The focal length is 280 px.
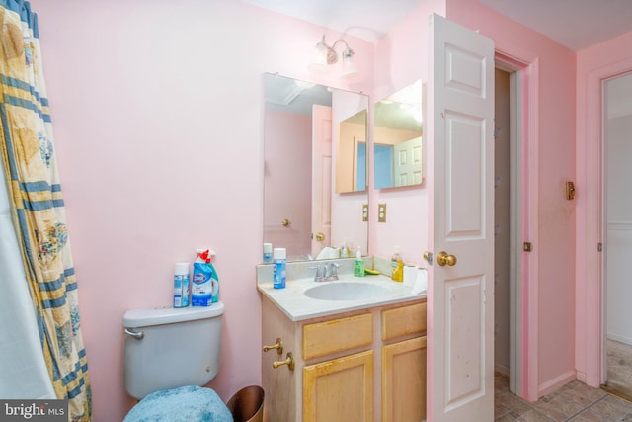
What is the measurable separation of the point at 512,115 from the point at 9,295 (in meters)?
2.65

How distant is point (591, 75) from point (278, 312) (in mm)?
2588

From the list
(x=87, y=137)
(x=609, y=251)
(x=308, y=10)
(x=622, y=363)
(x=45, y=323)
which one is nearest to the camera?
(x=45, y=323)

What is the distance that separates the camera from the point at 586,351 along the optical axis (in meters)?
1.97

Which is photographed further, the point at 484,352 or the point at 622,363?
the point at 622,363

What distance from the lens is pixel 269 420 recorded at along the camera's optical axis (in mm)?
1408

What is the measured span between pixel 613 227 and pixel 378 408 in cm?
293

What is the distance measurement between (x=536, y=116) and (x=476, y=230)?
1022 mm

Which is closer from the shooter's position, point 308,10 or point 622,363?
point 308,10

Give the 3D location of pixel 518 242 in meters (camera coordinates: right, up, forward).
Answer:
(1.32, -0.21, 1.83)

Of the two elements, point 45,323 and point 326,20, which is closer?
point 45,323

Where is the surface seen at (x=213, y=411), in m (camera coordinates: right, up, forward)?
(-0.39, -0.76, 1.07)

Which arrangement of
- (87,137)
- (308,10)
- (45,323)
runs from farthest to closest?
(308,10) > (87,137) > (45,323)

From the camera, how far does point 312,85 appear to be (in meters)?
1.69

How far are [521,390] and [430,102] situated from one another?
75.8 inches

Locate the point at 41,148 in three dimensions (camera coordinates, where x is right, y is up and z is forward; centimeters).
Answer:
(-102, 23, 105)

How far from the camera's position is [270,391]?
4.66 feet

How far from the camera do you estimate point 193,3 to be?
1405 millimetres

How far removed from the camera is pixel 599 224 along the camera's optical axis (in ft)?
6.32

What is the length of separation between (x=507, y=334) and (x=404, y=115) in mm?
1793

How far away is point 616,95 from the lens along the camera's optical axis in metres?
2.46

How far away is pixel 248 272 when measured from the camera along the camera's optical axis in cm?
153

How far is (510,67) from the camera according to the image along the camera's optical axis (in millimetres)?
1781
